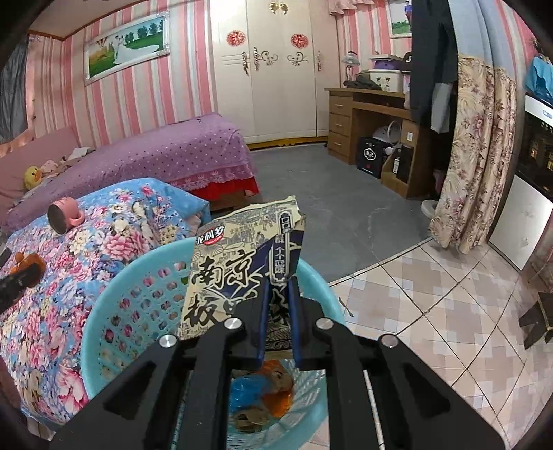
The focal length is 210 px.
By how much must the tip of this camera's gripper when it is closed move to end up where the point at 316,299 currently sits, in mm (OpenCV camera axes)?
(34, 27, 50)

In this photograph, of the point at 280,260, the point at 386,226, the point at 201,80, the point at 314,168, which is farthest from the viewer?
the point at 201,80

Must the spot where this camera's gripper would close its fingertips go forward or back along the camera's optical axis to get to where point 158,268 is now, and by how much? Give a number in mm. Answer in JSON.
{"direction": "forward", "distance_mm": 100}

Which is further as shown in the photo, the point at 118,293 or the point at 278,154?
the point at 278,154

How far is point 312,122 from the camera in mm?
2421

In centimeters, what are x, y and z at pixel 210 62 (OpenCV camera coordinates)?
(-88.2, -218.5, 209.3)

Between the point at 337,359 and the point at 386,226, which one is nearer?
the point at 337,359

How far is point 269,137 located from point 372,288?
7.035 ft

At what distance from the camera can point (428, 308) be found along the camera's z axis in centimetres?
63.1

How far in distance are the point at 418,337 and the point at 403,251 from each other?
1.527ft

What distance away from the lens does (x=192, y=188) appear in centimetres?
102.7

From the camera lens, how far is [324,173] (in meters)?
1.722

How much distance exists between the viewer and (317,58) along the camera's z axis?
197.3 centimetres

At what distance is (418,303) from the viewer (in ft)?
2.176

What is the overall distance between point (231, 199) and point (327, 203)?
59.0 centimetres

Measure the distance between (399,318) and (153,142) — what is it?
154.8cm

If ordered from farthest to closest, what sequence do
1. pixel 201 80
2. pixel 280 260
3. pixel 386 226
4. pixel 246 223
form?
pixel 201 80
pixel 386 226
pixel 246 223
pixel 280 260

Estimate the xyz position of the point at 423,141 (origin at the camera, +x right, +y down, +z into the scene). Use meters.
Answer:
(0.967, -0.563, 1.074)

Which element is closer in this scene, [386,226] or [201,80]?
[386,226]

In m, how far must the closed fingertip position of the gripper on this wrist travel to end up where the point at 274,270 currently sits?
0.013

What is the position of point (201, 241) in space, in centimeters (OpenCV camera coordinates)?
(-6.1, 1.1, 16.5)

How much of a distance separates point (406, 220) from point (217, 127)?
1237 millimetres

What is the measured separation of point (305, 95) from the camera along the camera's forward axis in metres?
2.206

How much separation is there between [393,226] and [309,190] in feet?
2.093

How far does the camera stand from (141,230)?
328 millimetres

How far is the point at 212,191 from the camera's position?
1086mm

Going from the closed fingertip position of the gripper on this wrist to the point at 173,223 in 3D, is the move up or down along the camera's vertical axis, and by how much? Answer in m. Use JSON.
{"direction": "up", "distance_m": 0.046}
